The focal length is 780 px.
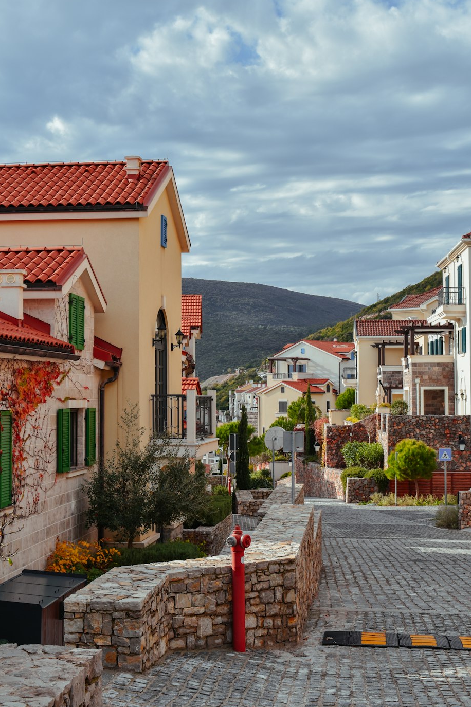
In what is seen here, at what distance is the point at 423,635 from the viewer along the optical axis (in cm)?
1001

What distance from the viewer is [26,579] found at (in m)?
9.28

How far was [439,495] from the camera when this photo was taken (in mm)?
41786

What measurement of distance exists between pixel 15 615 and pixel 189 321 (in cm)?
2175

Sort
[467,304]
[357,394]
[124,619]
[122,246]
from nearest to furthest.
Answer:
[124,619]
[122,246]
[467,304]
[357,394]

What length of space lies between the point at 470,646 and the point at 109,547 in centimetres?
802

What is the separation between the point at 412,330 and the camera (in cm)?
4755

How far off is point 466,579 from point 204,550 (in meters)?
5.87

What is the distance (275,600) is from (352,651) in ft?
3.60

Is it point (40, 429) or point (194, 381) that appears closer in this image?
point (40, 429)

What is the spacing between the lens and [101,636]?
7138mm

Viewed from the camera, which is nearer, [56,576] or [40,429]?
[56,576]

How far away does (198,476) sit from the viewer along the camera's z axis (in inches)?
674

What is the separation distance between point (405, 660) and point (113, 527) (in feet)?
24.3

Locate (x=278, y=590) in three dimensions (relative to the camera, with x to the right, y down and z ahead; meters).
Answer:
(0.52, 2.81, 9.22)

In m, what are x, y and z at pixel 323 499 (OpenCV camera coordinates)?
(5.54, 9.22, 49.08)

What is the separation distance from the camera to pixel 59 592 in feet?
29.1

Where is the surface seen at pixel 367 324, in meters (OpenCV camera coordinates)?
(11.39, -2.53, 66.98)

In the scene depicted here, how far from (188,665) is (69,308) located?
26.1 ft

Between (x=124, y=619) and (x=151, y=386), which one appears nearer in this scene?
(x=124, y=619)

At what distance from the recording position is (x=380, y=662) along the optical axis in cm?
864

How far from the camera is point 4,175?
751 inches

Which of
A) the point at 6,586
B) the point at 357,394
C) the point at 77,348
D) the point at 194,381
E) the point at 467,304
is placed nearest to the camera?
the point at 6,586
